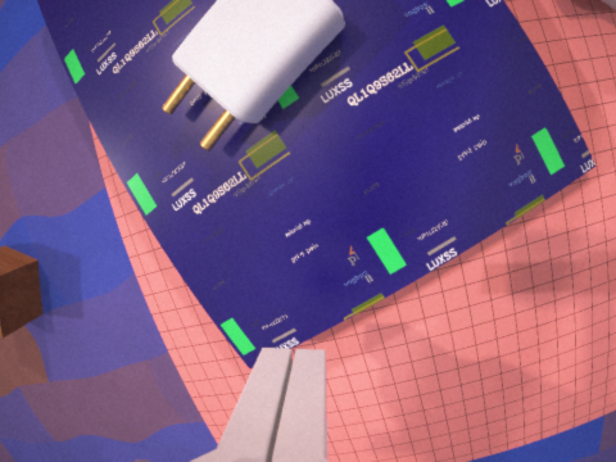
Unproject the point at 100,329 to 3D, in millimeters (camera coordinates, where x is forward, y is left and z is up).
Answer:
(187, 117, -54)

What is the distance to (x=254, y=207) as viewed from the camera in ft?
0.42

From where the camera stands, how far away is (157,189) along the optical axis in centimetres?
13.4

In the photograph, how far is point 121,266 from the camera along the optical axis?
0.17 meters

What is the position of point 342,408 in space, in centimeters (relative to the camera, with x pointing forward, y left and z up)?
(17.1, -1.5, -8.6)

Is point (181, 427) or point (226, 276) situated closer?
point (226, 276)

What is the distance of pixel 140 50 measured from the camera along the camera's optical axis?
0.12 metres

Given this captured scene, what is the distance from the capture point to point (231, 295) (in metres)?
0.14

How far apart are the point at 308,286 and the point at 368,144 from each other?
0.05 meters

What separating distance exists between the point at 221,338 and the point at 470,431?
13.3cm

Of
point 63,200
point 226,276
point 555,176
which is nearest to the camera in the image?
point 555,176

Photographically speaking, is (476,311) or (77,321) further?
(77,321)

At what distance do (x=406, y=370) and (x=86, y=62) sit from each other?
0.629 ft

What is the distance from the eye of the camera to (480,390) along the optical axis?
6.18 inches

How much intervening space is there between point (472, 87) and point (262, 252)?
0.09 m

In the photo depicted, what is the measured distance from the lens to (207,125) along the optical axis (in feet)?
0.41

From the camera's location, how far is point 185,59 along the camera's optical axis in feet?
0.33
